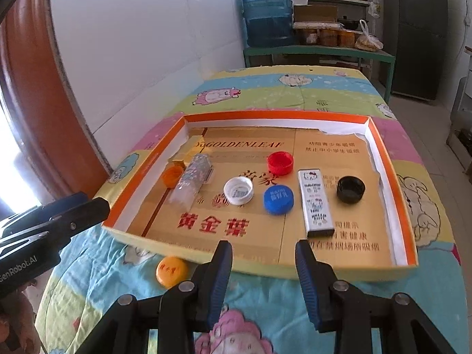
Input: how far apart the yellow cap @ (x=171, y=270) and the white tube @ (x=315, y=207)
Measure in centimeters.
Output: About 14.3 cm apart.
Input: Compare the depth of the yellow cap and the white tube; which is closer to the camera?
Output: The yellow cap is closest.
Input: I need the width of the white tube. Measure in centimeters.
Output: I'd estimate 2.6 cm.
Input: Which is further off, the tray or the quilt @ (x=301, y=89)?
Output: The quilt is more distant.
